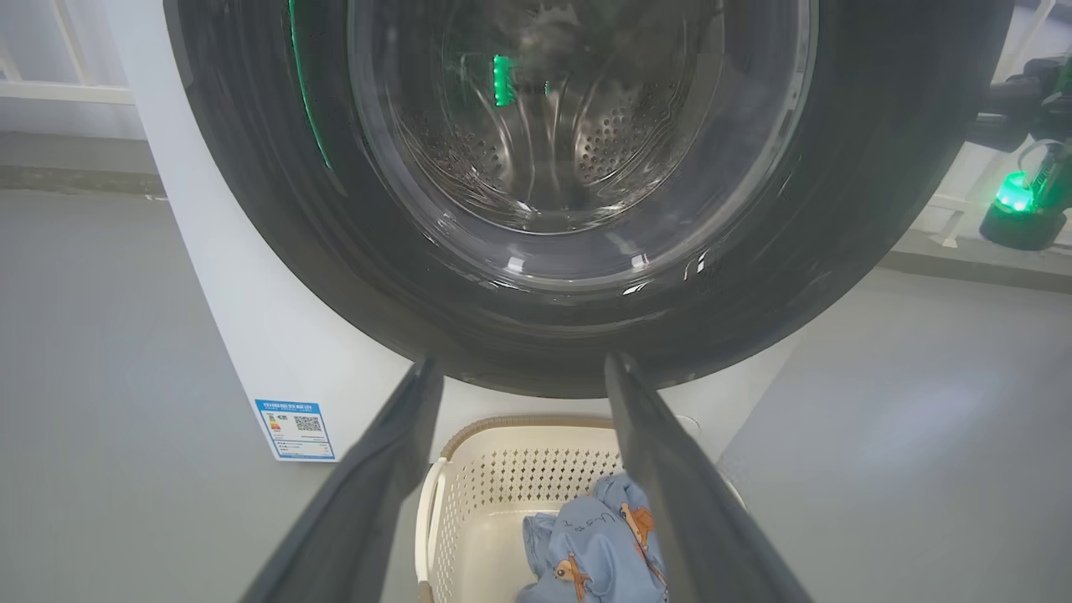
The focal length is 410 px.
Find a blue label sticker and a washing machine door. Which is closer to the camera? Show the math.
Blue label sticker: pixel (295, 429), depth ≈ 44.8 cm
Washing machine door: pixel (879, 168), depth ≈ 27.3 cm
Depths: 27.3 < 44.8
Answer: washing machine door
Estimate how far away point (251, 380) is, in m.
0.40
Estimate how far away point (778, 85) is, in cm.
27.5
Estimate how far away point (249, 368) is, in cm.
39.3
